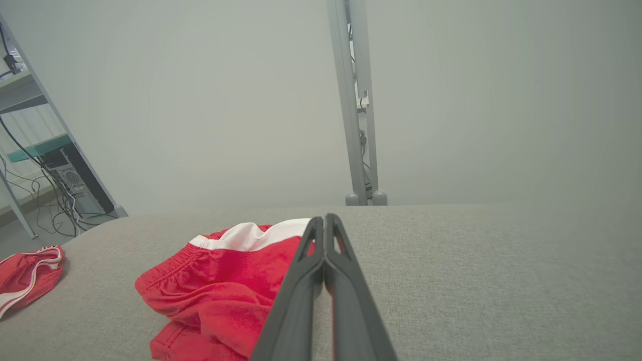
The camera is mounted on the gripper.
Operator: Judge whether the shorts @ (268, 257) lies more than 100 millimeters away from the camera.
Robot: yes
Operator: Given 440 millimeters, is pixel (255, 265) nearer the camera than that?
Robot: yes
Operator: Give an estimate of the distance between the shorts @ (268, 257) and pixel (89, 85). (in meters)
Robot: approx. 0.885 meters
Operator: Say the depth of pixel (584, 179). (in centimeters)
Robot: approx. 52.2 centimeters
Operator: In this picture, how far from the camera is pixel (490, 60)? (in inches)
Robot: approx. 18.6 inches
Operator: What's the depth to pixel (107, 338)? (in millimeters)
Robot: approx. 236 millimeters
